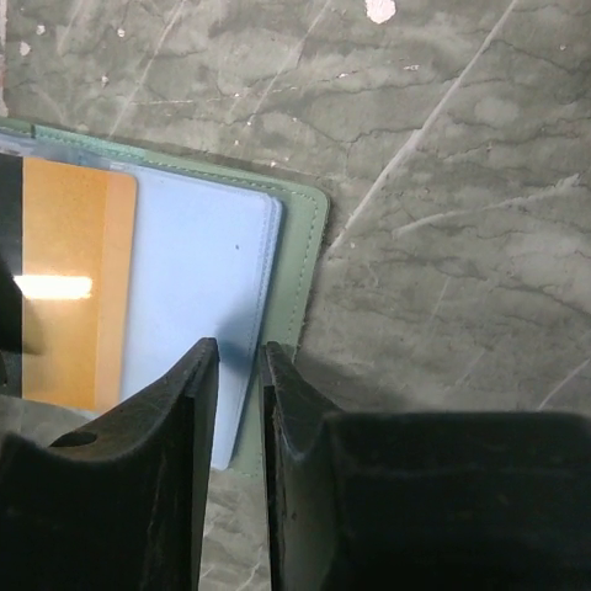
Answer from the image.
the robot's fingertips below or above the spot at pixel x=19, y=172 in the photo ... below
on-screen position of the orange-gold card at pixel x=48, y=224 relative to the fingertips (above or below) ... above
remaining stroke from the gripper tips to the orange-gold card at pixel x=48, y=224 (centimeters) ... 3.2
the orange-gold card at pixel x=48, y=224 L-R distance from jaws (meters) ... 0.063 to the left
